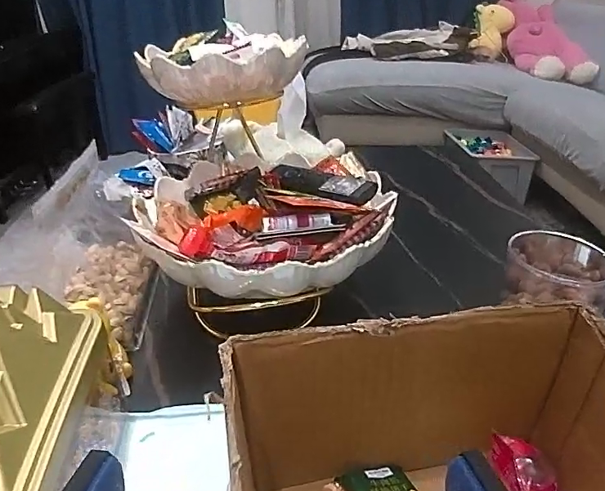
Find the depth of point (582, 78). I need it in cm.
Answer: 191.0
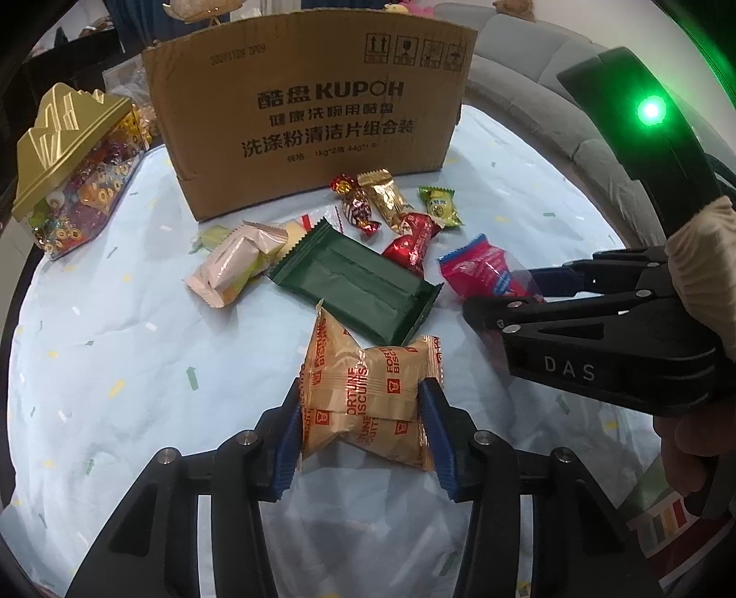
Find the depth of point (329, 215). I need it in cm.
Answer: 19.8
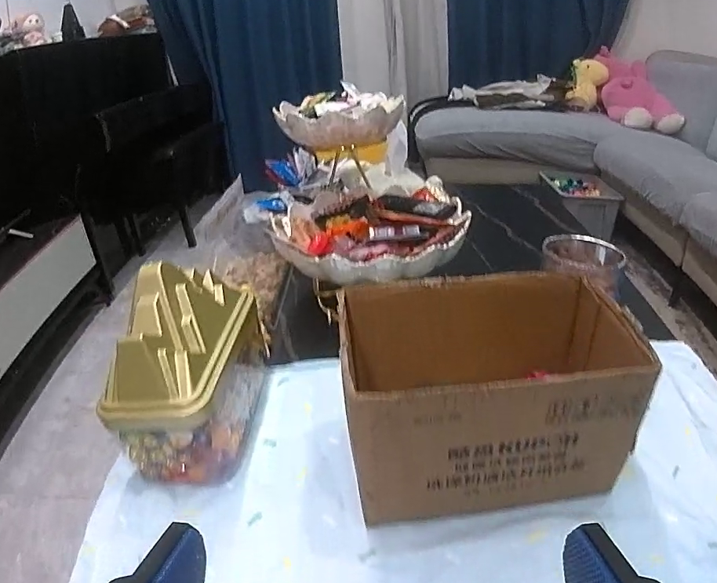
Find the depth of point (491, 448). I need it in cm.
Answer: 32.3
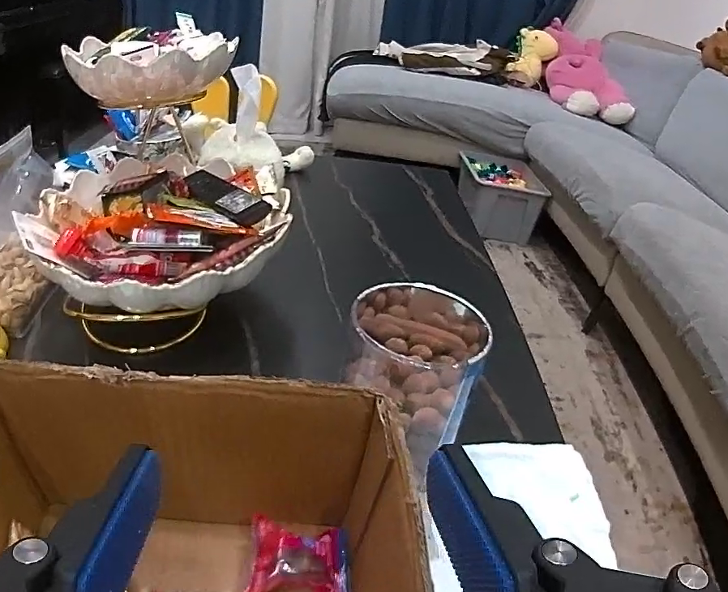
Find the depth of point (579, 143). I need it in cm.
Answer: 144.7
